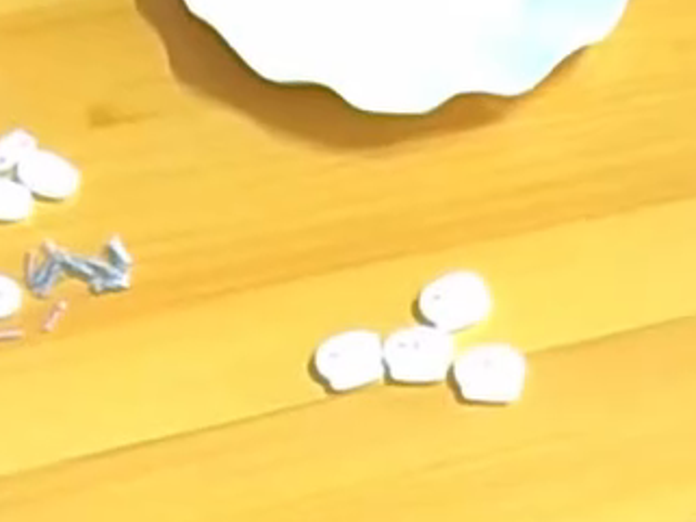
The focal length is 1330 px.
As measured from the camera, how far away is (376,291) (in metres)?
0.464

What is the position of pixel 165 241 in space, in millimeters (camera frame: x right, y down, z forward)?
(-65, -7, 478)

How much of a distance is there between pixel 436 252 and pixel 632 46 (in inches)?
4.66

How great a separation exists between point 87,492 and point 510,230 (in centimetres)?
17.5

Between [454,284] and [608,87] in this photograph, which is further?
[608,87]

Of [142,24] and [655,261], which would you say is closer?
[655,261]

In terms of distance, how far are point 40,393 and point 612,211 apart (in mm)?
213

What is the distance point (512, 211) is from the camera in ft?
1.605

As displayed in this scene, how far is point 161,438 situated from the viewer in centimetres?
43.8

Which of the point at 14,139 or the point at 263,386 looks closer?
the point at 263,386

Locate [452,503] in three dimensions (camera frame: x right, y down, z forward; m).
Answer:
(0.033, 0.078, 0.425)

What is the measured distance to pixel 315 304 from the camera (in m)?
0.461

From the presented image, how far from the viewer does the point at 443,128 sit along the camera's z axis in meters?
0.506

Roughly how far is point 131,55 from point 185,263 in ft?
0.338

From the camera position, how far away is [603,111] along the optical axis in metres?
0.504

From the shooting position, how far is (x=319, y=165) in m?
0.497

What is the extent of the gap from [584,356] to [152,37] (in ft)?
0.716

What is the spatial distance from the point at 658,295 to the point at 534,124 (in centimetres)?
8.7

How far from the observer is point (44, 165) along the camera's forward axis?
49.6 cm

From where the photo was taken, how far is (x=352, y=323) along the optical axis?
0.454 meters

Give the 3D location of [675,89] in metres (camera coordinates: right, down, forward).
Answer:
(0.126, -0.066, 0.506)
